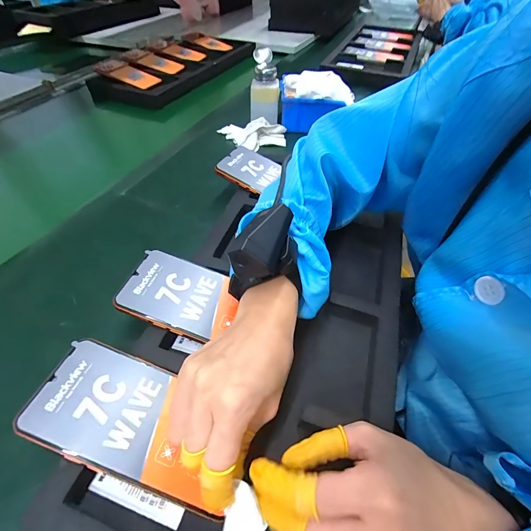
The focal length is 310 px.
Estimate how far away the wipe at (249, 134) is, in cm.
55.6
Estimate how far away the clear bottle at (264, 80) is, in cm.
55.3
